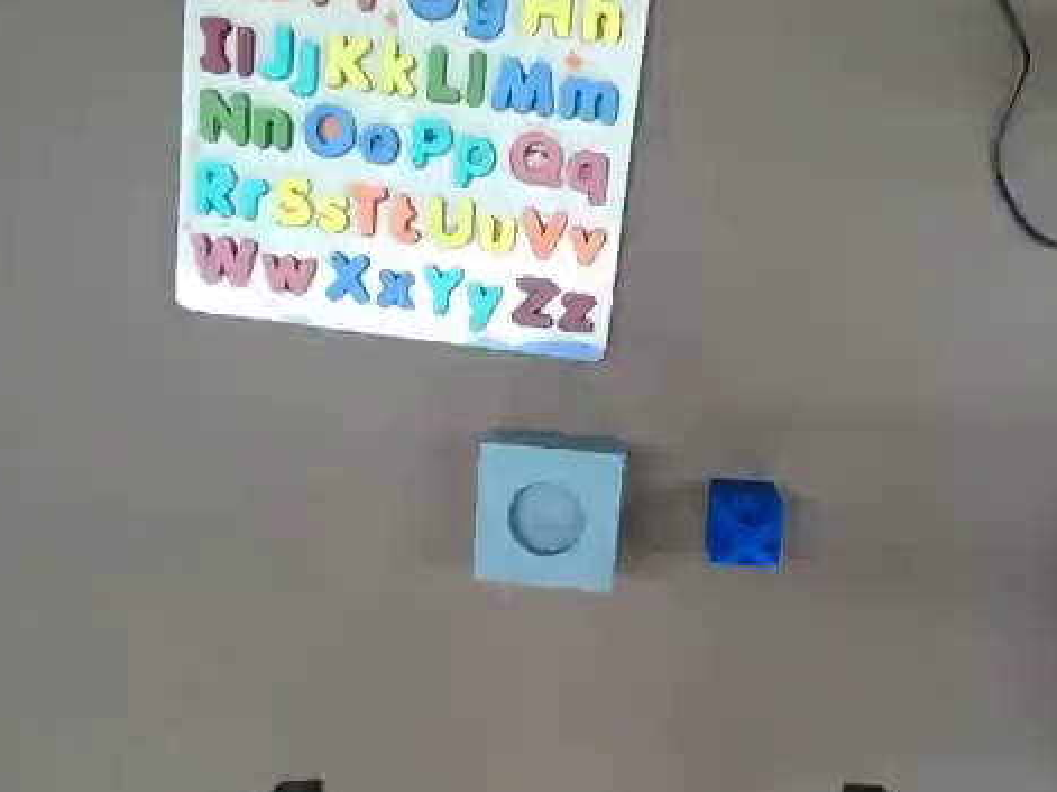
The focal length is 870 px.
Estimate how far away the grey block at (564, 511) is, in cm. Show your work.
Physical span ≈ 9.1 cm
Opposite edges: (475, 505), (619, 515)
Span in pixels = √((619 − 475)² + (515 − 505)²) = 144 px
Distance = focal length × physical span / span in pixels = 870 × 9.1 / 144 = 55.0 cm
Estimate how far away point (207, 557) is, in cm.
64.2
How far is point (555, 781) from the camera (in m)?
0.677
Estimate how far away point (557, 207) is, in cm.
58.0
